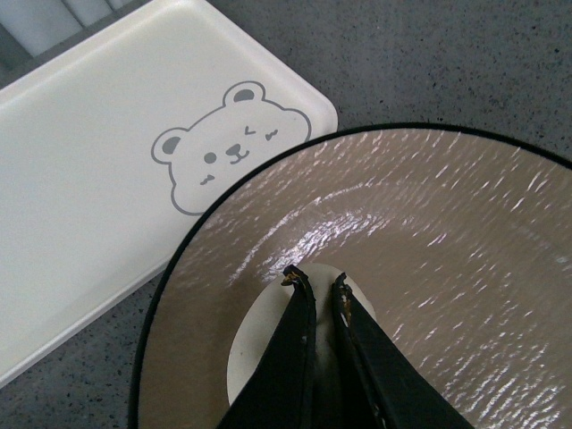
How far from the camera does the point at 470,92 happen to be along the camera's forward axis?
0.250 m

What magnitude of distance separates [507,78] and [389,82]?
8.0 cm

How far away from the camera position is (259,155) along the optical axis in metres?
0.259

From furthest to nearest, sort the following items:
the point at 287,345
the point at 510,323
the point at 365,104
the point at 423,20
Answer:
the point at 423,20 → the point at 365,104 → the point at 510,323 → the point at 287,345

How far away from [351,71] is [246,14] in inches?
5.72

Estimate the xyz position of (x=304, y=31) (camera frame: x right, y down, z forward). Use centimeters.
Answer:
(1.7, -17.2, 32.5)

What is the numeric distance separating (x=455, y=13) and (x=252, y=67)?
173 millimetres

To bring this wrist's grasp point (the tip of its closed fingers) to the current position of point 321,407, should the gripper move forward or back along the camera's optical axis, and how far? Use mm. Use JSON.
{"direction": "back", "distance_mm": 24}

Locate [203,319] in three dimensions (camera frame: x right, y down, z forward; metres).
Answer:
(-0.038, 0.046, 0.163)

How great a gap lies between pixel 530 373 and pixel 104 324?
0.738ft

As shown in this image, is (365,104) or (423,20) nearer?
(365,104)

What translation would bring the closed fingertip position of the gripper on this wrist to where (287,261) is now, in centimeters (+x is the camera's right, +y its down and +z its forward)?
(-0.8, 0.0, 7.9)

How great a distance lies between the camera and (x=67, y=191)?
0.282 meters

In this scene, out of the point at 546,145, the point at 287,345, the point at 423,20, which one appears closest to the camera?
the point at 287,345

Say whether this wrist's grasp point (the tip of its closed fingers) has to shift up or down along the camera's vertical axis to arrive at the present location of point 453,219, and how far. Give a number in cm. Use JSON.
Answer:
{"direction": "up", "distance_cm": 2.2}

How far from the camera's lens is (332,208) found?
0.185 m

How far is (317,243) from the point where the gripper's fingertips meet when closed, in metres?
0.082

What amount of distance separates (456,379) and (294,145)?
175mm

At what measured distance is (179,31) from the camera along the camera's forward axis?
0.358 meters

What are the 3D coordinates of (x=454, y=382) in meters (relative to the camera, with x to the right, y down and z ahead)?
(0.070, 0.068, 0.147)

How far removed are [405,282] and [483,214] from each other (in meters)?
0.048

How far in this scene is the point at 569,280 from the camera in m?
0.148

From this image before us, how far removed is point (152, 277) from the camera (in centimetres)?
22.9

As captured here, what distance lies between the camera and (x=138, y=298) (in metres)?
0.223

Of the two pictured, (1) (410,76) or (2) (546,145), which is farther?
(1) (410,76)

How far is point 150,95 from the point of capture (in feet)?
1.045

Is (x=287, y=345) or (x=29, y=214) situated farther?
(x=29, y=214)
